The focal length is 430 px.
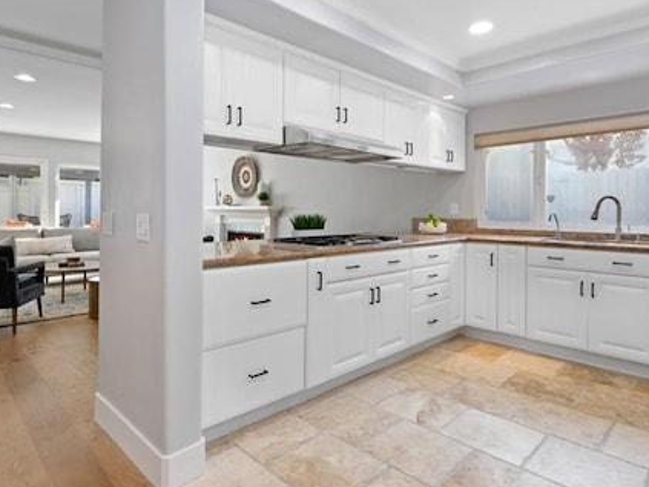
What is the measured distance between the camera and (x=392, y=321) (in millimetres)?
3062

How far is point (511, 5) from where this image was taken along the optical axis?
249cm

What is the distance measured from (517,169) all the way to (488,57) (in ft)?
4.18

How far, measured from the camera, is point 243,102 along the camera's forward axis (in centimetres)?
233

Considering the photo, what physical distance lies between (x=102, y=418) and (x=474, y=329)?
3.00 m

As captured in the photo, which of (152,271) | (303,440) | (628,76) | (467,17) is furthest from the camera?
(628,76)

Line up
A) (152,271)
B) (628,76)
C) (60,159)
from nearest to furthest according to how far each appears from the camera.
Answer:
(152,271) < (628,76) < (60,159)

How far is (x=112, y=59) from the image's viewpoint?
6.81 feet

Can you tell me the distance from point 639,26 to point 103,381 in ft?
12.4

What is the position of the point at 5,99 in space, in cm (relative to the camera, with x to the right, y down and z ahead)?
(-357, -161, 449)

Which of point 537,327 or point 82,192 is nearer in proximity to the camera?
point 537,327

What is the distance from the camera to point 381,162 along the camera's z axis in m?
3.60

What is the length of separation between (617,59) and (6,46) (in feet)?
14.0

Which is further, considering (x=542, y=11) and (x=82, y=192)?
(x=82, y=192)

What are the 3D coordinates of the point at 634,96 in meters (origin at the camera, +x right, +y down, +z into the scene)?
(2.43, -1.17, 3.36)

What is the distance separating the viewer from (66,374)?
2977mm

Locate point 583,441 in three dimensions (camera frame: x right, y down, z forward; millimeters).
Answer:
(1269, 962, 2228)

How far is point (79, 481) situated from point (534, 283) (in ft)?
10.6

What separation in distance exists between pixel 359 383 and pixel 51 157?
22.9ft

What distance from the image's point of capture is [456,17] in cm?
264

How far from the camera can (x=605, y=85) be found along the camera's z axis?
348cm

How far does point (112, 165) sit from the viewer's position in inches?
82.8
